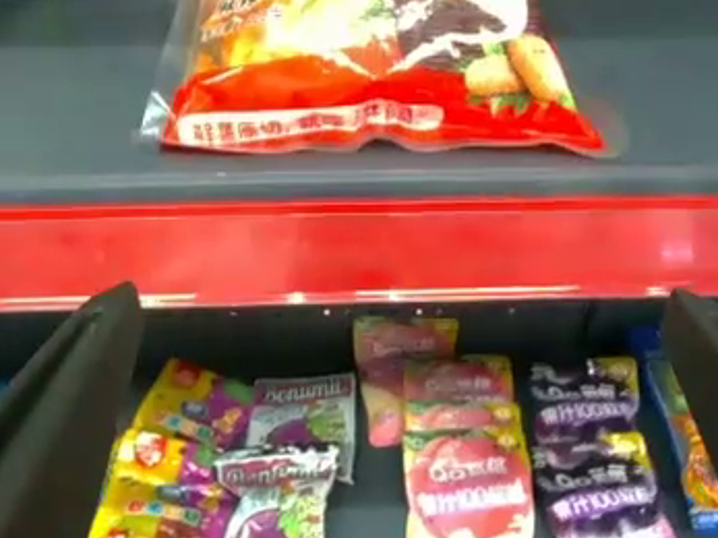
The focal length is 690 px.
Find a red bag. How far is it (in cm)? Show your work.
Pixel: (377, 50)
Edges: (166, 53), (560, 55)
Size in pixels = sqrt((560 - 166)**2 + (55 - 53)**2) = 394 px
True size ~ 16.0 cm
Distance = focal length * true size / size in pixels = 690 * 16.0 / 394 = 28.0 cm
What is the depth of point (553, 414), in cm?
67.7
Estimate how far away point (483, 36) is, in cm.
25.8
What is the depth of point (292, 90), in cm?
26.5
